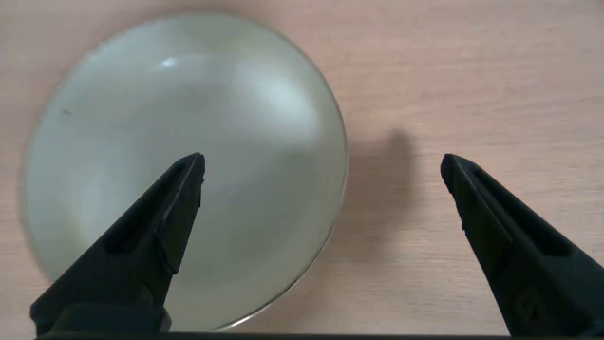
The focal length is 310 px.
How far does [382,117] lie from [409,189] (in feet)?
0.137

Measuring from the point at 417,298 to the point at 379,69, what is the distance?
122 mm

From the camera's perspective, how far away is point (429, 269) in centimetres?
14.5

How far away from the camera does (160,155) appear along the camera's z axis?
17.3cm

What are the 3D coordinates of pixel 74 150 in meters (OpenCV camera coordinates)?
(-0.127, -0.011, 0.174)

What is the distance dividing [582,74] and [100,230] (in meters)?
0.270

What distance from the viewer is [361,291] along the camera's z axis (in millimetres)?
145

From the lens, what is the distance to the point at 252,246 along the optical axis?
15.4 cm

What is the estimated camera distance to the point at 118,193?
169mm

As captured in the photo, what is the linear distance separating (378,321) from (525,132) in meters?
0.121

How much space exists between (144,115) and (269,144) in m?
0.077

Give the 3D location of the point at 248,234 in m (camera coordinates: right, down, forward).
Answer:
(-0.027, 0.032, 0.156)

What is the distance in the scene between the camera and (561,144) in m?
0.156

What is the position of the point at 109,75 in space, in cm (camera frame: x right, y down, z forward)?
(-10.7, -5.3, 17.3)

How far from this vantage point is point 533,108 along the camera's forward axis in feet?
0.535

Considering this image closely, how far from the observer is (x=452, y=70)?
0.570ft

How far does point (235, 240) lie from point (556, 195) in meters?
0.158

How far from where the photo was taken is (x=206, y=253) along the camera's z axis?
0.155m
